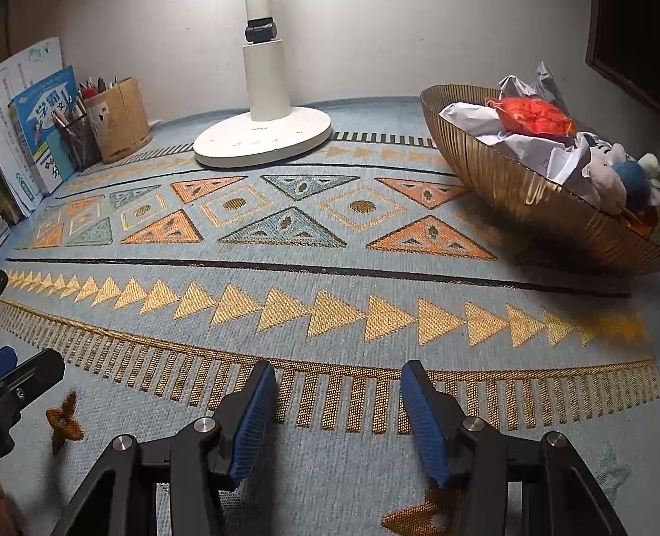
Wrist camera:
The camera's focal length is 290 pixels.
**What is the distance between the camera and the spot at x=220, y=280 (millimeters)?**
It's 165 mm away.

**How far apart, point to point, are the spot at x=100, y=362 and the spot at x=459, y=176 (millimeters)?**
Best guess: 258 mm.

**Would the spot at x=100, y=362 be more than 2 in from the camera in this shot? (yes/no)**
yes

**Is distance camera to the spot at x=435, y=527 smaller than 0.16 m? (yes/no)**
yes

